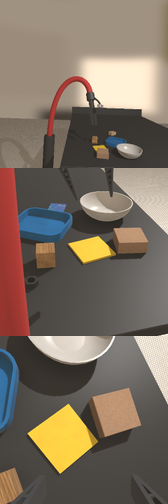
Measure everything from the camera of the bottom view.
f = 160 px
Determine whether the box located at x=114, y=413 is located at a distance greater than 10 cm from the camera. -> Yes
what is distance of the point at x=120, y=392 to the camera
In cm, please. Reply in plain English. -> The estimated depth of the point at x=120, y=392 from the camera is 28.9 cm.
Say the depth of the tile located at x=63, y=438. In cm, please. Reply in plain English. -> The tile located at x=63, y=438 has a depth from the camera of 28.2 cm.
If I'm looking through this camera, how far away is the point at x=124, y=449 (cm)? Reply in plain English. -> The point at x=124, y=449 appears at a camera distance of 30.6 cm.
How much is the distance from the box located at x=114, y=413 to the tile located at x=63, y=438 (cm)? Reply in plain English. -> The real-world distance between the box located at x=114, y=413 and the tile located at x=63, y=438 is approximately 10.3 cm.
